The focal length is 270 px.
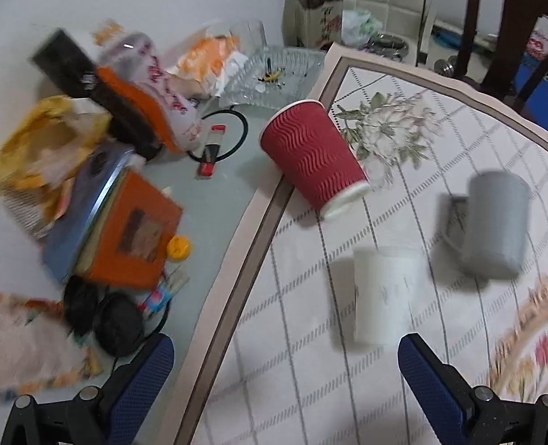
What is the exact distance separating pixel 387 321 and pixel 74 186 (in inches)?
13.80

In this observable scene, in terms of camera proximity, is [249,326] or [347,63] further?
[347,63]

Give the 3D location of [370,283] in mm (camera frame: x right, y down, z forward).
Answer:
(84, 52, 224)

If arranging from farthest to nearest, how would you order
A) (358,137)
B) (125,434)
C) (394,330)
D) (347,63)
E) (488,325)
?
1. (347,63)
2. (358,137)
3. (488,325)
4. (394,330)
5. (125,434)

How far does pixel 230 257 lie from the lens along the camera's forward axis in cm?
31.6

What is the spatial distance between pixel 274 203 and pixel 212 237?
0.088m

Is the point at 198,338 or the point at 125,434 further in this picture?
the point at 198,338

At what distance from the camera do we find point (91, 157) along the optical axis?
254 mm

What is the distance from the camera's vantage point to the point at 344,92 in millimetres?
371

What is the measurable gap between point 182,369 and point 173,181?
10.07 inches

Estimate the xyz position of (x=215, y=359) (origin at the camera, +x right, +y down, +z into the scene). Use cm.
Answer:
(-6.9, 15.4, 27.9)

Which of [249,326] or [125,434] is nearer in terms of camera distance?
[125,434]

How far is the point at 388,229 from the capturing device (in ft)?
0.959

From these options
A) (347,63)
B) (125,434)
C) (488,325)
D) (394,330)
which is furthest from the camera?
(347,63)

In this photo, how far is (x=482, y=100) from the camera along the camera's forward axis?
0.328 meters

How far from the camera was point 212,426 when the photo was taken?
25.0 cm

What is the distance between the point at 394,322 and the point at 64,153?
39.2 centimetres

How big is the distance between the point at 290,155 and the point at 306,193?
1.69 inches

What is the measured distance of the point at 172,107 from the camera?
0.307m

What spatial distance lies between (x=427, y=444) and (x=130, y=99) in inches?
21.00

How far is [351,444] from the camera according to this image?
217 mm

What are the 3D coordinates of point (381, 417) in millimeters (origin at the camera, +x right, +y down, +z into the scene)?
(116, 207, 222)

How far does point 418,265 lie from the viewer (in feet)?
0.708
